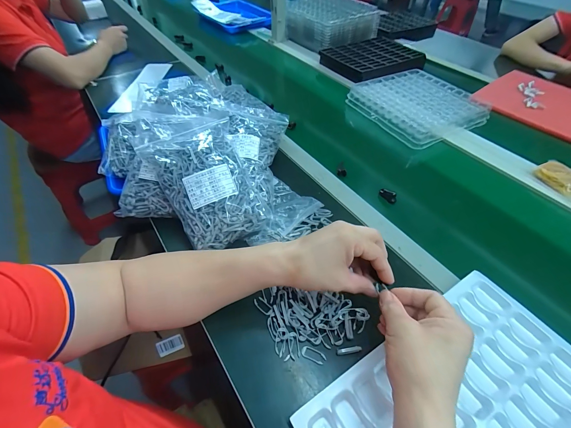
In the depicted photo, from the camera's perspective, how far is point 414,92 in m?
0.720

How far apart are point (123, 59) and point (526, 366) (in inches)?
47.92

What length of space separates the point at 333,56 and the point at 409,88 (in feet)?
0.906

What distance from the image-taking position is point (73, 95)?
940mm

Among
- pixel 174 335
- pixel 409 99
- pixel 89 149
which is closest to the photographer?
pixel 174 335

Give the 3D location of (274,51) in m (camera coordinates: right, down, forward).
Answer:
(-0.042, -0.621, 1.051)

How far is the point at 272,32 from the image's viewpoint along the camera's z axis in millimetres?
1065

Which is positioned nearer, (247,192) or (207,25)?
(247,192)

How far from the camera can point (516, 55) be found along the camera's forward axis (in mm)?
935

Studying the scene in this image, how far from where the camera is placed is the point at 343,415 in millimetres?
303

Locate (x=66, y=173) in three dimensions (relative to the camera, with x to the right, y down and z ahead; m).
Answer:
(-0.856, -0.158, 1.076)

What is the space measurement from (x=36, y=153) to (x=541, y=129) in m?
1.583

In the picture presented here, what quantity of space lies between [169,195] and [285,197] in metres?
0.200

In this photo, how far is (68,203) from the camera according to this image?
119.3cm

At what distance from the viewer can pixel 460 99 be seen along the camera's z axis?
682 millimetres

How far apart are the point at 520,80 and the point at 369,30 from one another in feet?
1.653

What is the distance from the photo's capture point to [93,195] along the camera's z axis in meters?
1.482

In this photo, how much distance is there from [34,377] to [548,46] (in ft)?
4.573

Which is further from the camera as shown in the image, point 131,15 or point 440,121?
point 131,15

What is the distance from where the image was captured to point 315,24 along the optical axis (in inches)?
36.84

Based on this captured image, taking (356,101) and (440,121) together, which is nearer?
(440,121)

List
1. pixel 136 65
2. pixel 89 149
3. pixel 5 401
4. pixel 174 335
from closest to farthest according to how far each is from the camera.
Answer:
pixel 5 401 < pixel 174 335 < pixel 136 65 < pixel 89 149

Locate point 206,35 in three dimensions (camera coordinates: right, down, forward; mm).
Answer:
(-379, -857, 1320)
